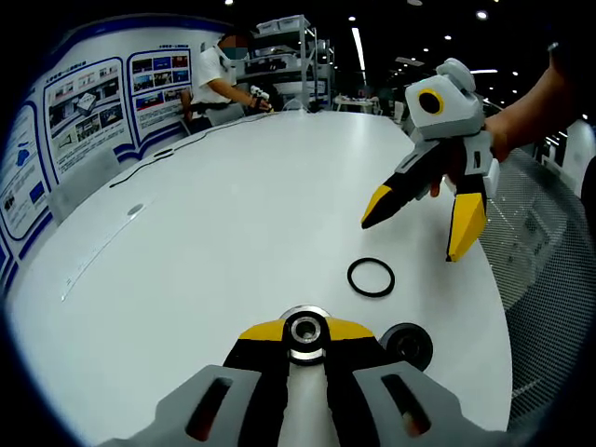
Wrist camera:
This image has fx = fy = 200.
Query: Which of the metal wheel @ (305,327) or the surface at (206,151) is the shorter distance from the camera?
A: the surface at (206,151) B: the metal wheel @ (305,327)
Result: B
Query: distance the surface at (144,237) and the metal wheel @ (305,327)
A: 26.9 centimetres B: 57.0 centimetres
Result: A
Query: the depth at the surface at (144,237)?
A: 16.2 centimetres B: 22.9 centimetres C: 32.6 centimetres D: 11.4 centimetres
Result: B
